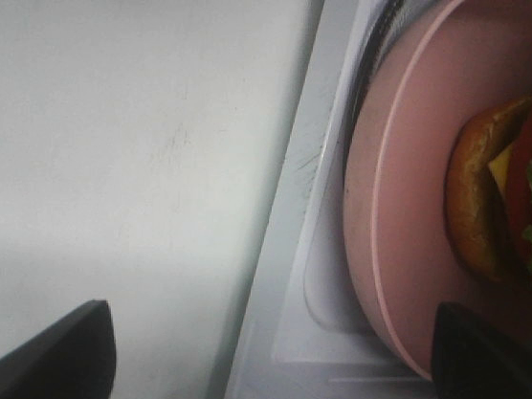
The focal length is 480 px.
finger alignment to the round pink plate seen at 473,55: 11.1 cm right, then 5.8 cm up.
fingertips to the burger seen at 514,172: 16.1 cm.
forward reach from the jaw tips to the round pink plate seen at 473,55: 17.1 cm.
